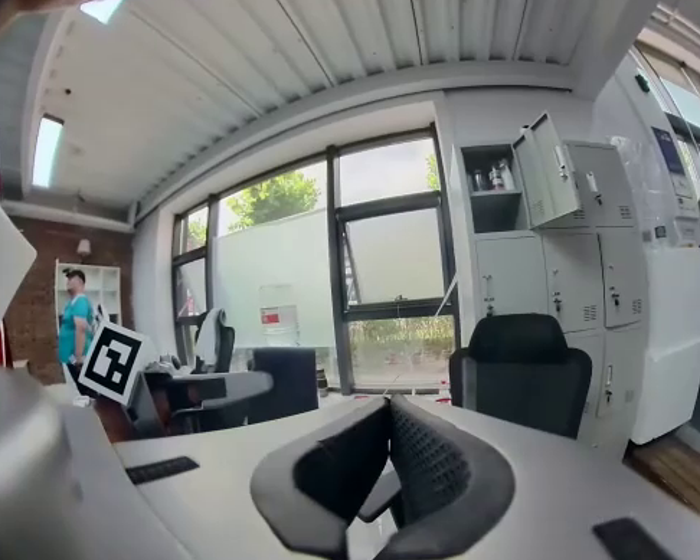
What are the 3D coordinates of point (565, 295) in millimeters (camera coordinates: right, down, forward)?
(885, 57, 640)

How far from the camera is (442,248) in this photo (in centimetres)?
157.9

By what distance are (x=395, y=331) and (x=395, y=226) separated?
866 millimetres

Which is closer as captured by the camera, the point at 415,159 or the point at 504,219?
the point at 504,219

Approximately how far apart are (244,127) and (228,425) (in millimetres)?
2576

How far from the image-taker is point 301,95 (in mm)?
1641

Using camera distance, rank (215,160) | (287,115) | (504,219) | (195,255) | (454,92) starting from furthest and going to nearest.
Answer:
(195,255), (215,160), (287,115), (454,92), (504,219)

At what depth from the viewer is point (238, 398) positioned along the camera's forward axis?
193 millimetres

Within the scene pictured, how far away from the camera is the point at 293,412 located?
224 mm

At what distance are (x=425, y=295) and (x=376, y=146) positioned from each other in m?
1.430

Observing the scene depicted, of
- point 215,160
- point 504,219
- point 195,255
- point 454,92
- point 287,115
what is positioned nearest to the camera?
point 504,219

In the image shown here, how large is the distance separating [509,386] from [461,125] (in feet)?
5.530

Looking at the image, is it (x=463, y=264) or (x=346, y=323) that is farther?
(x=346, y=323)

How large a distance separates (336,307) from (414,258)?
0.748m

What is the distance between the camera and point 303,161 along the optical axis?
209.3cm

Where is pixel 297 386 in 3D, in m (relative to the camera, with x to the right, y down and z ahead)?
(-0.062, 0.119, 0.233)

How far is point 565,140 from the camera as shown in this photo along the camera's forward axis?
64.3cm

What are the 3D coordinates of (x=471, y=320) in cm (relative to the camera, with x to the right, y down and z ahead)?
(54.3, 18.1, 87.1)

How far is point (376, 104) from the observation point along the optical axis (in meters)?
1.504

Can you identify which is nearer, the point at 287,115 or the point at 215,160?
the point at 287,115

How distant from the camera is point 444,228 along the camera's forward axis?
154.8 centimetres

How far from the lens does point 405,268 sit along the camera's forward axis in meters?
1.710

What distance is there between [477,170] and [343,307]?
136.5 cm
